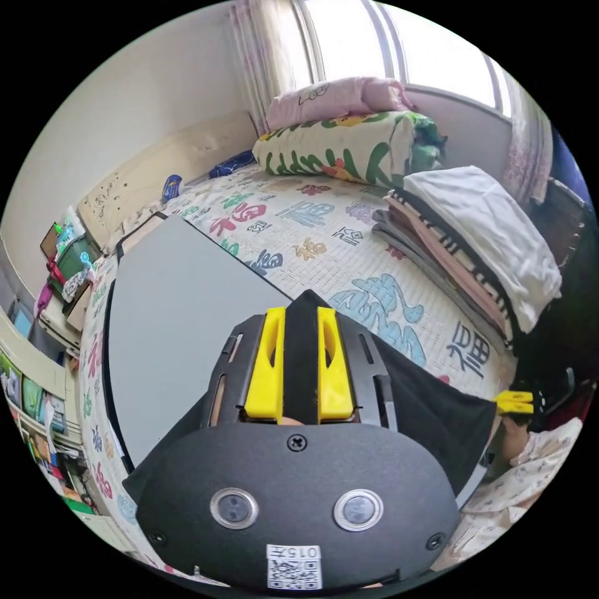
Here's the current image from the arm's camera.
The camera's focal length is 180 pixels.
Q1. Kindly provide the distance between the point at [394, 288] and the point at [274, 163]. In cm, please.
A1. 111.8 centimeters

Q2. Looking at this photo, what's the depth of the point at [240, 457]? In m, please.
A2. 0.041 meters

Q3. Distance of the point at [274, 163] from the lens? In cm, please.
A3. 91.0 centimeters

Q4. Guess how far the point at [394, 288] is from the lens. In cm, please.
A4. 34.3 centimeters

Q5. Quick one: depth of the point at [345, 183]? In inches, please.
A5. 28.0 inches

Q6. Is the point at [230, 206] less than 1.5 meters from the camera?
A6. yes

